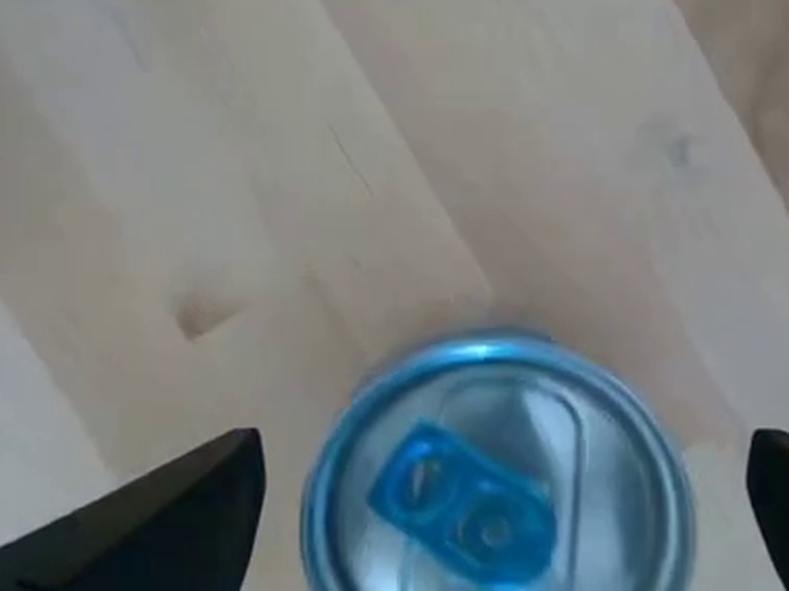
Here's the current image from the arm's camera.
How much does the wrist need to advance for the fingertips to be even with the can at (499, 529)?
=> 0.072 m
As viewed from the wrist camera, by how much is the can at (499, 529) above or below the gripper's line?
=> 0.064 m down
